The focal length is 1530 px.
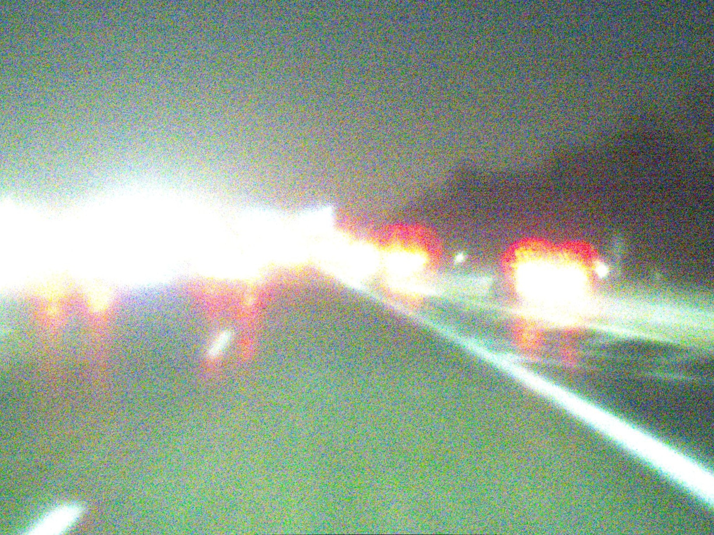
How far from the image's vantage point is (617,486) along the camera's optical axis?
9.79 metres

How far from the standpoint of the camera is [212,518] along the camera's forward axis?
27.7ft

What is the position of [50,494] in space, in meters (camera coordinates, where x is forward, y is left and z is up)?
(9.22, 1.84, -1.36)

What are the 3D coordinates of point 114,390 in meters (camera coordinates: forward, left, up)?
(15.59, 2.47, -1.24)

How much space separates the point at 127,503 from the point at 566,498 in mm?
2667

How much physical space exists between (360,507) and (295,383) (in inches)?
301

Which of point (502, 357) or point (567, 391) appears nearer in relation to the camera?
point (567, 391)

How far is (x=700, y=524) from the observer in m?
8.34

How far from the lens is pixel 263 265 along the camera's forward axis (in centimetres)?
5373

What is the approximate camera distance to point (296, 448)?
1127 centimetres

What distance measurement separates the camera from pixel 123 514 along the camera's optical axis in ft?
28.0

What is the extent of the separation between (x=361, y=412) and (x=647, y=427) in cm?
269

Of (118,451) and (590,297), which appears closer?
(118,451)

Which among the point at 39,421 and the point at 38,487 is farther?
the point at 39,421

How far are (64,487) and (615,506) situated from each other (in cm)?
340

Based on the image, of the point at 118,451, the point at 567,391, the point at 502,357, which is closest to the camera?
the point at 118,451

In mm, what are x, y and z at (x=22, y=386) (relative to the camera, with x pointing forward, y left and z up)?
(15873, 3468, -1224)

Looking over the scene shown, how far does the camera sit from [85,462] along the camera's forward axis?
1064cm

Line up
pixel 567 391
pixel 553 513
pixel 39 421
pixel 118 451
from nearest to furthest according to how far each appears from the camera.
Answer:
pixel 553 513, pixel 118 451, pixel 39 421, pixel 567 391

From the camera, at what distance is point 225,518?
8484 mm

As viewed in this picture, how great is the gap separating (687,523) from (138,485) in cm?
334

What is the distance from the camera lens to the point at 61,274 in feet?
158

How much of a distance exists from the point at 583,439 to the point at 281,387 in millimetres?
5170
